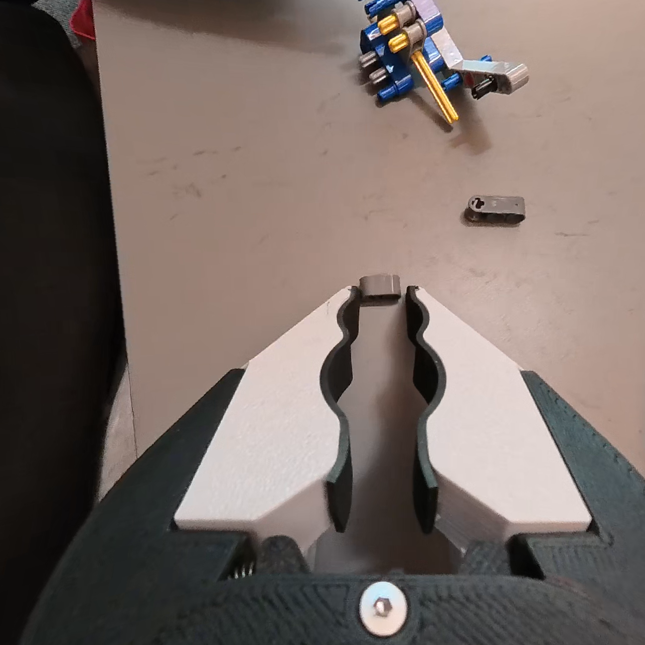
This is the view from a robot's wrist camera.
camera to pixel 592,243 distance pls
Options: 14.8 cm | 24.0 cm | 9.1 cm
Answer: 14.8 cm
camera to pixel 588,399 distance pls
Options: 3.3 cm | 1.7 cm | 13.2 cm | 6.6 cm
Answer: 13.2 cm
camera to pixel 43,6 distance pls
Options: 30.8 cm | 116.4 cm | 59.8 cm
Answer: 30.8 cm
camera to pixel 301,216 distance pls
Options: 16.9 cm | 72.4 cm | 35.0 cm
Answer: 16.9 cm
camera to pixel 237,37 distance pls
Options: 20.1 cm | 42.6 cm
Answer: 20.1 cm
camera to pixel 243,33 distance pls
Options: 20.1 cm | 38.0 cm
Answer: 20.1 cm
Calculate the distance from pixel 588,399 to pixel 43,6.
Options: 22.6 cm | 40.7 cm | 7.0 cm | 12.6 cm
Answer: 40.7 cm
